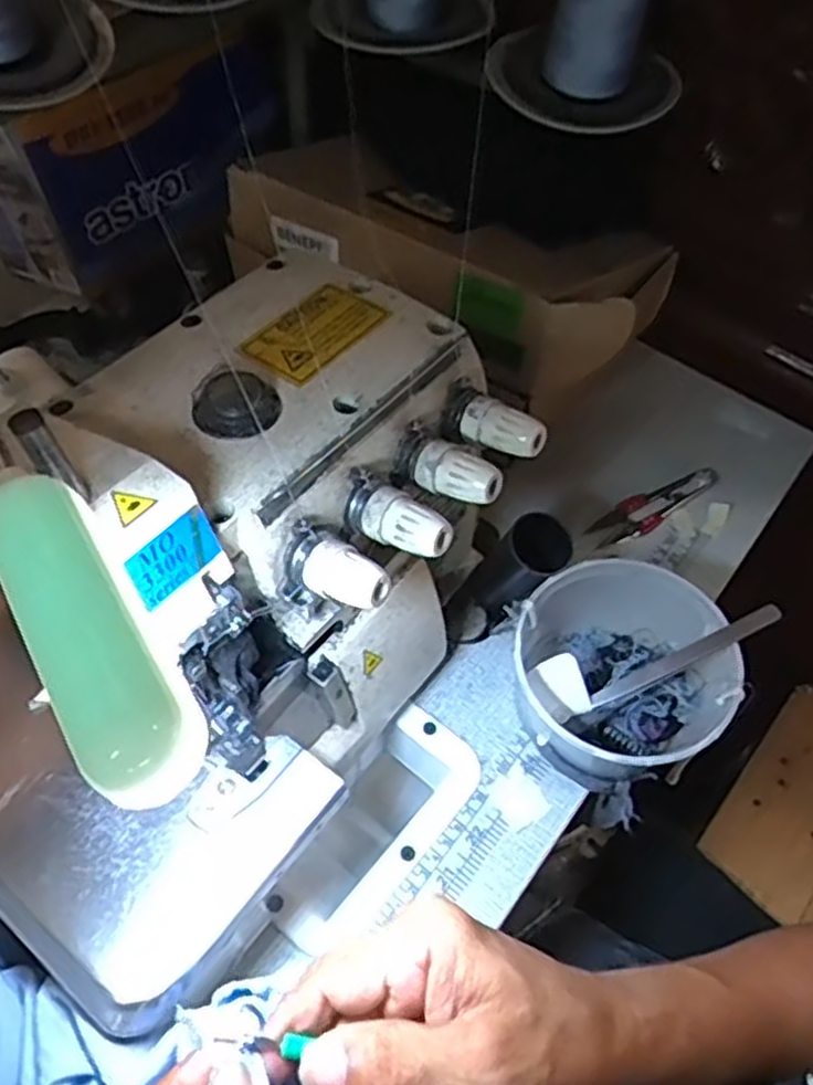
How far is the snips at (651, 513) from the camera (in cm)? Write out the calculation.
Edges: (585, 537), (715, 472)
Actual size: about 10.0 cm
Size in pixels = sqrt((715 - 585)^2 + (537 - 472)^2) = 145 px
Focal length: about 810 px
Distance = focal length * actual size / size in pixels = 810 * 10.0 / 145 = 55.9 cm
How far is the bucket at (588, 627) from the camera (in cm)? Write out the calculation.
Edges: (515, 673), (744, 673)
Actual size: about 12.5 cm
Size in pixels = 744 - 515 = 229 px
Distance = focal length * actual size / size in pixels = 810 * 12.5 / 229 = 44.2 cm
